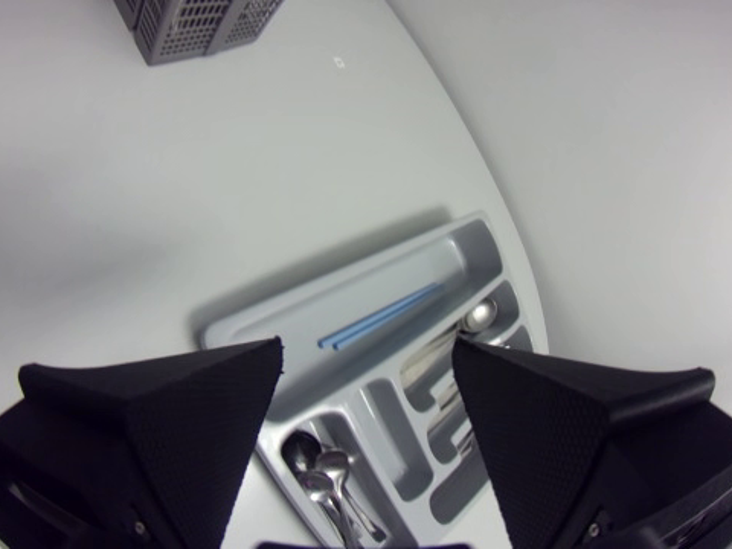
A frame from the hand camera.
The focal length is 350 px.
1. I want to know how far the spot at (406, 368) is from the camera.
34.5 cm
2. Between the spot at (471, 144) and the spot at (375, 118), which is at greater depth?
The spot at (471, 144)
3. Tell me if the spot at (299, 433) is nearer to the camera than 40 cm.
Yes
4. From the camera, how far is the spot at (619, 258)?
50.5 cm
5. How much distance lies between the spot at (375, 118) and the spot at (606, 110), point to point?
38.8 cm
6. What is the distance between the camera and the spot at (383, 388)?
28.2 cm
7. Would the spot at (606, 110) be more than 70 cm from the camera in this shot?
No
8. Please give distance of the spot at (383, 388) from the spot at (471, 144).
48.9 cm
